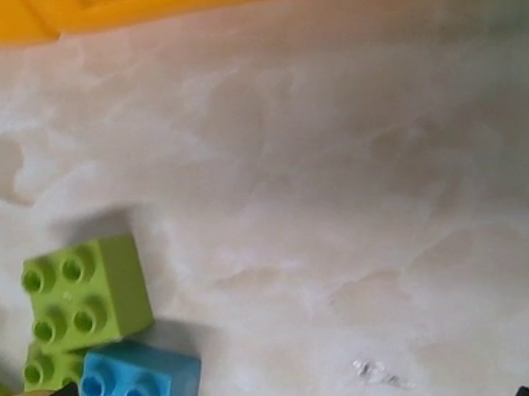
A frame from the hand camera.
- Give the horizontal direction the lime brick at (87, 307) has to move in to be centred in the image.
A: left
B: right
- B
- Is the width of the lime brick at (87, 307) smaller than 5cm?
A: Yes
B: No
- A
